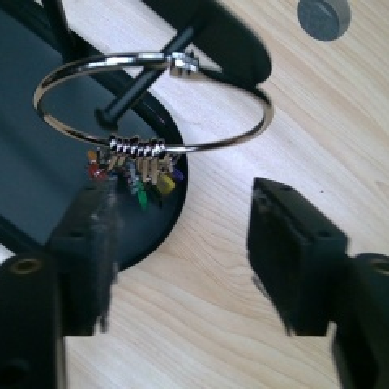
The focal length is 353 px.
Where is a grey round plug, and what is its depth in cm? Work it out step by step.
Location: (323, 16)
Edges: (298, 21), (349, 21)
Apparent span = 349 - 298 = 51 px
Physical span ≈ 4.6 cm
Distance = focal length × physical span / apparent span = 353 × 4.6 / 51 = 31.8 cm
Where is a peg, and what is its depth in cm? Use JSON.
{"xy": [132, 96], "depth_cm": 10.2}
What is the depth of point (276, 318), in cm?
29.4
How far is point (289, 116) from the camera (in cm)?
30.4
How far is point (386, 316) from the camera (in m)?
0.057
